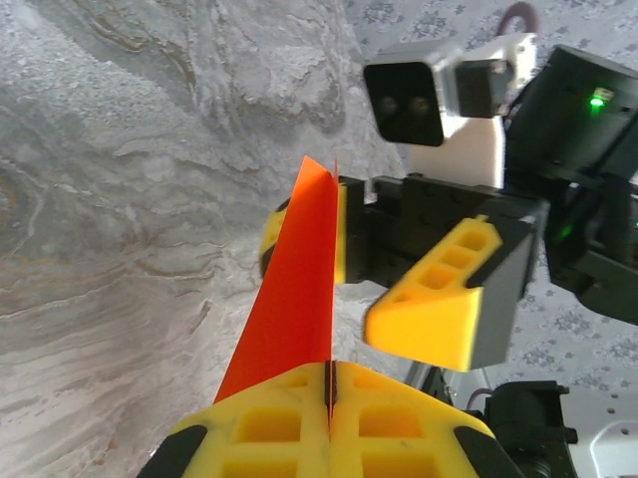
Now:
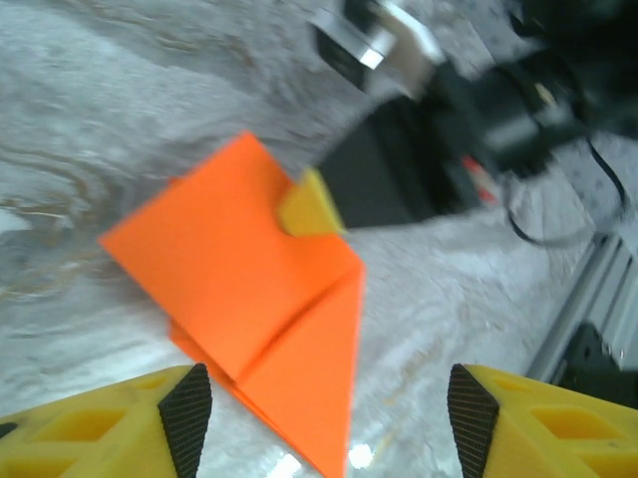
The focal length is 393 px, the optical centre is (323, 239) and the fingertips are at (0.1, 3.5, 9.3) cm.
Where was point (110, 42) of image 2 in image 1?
[32, 10]
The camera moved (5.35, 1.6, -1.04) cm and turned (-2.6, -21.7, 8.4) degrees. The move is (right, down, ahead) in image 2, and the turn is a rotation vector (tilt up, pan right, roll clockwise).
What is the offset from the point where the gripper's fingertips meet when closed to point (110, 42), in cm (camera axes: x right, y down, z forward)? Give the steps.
In image 1: (32, 10)
Lens distortion: small
With the camera's turn undone = (32, 10) rotated by (2.6, 21.7, -8.4) degrees = (190, 59)
Shift in x = 190 - 110 = 80 px
Pixels from centre = 190 - 323 = -133 px
Depth = (focal length × move right - pixels from centre × move ahead) / shift = (393 × 5.35 - (-133) × (-1.04)) / 80 = (2102.55 - 138.32) / 80 = 1964.23 / 80 = 24.6 cm
Right of the camera ≈ -13.6 cm
Down from the camera ≈ -12.6 cm
Offset = (right, down, depth) - fingertips = (-13.6, -12.6, 24.6) - (0.1, 3.5, 9.3) = (-13.7, -16.1, 15.3) cm
Between the fingers? no
